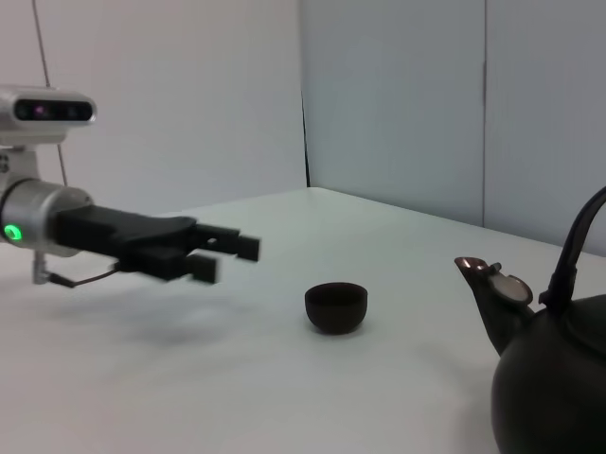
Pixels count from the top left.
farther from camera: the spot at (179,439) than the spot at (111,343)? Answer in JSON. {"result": false}
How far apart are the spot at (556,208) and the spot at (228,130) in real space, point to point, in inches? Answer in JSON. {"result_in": 20.3}
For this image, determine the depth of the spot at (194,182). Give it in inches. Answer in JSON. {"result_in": 36.2}
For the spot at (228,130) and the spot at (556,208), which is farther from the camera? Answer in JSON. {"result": "spot at (228,130)"}
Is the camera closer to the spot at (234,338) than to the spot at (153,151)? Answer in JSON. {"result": true}
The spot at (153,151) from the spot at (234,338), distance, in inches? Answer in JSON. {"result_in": 19.6}
